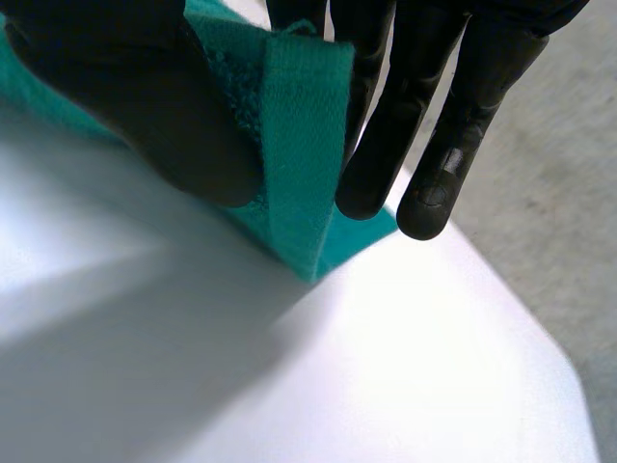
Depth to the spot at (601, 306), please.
~54.6 cm

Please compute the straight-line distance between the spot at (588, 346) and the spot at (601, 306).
~6.8 cm

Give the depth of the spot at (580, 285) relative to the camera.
~55.3 cm

